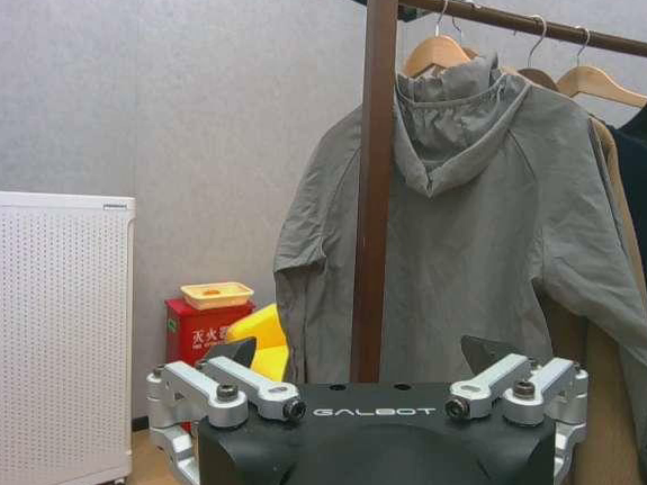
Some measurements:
Camera-to-point <611, 466> range? Measure in metres. Just the number. Answer: 0.53
Camera-to-rack post at <374, 170> range? Measure in metres. Just the number. Answer: 0.66
Camera-to-red box at <208, 333> range? Measure in metres. Just the number. Answer: 1.88
Camera-to-point <235, 212> range? Measure in metres. Just the number. Answer: 2.13
Camera-to-point <199, 117> range? Measure in metres. Just the number. Answer: 1.99
Camera-to-point <603, 374> range? Measure in metres. Just the number. Answer: 0.54
